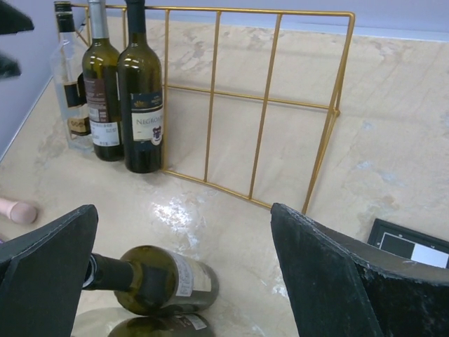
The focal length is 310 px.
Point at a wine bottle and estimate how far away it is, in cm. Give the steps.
Pixel: (140, 74)
Opposite edges: (119, 87), (161, 85)
Apparent span = √((161 − 119)² + (87 − 85)²) = 42 px
Real span ≈ 6.8 cm
Depth = focal length × real span / apparent span = 310 × 6.8 / 42 = 50.2 cm
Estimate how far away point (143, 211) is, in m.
0.578
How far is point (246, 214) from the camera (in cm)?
50.7
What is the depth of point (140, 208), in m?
0.583
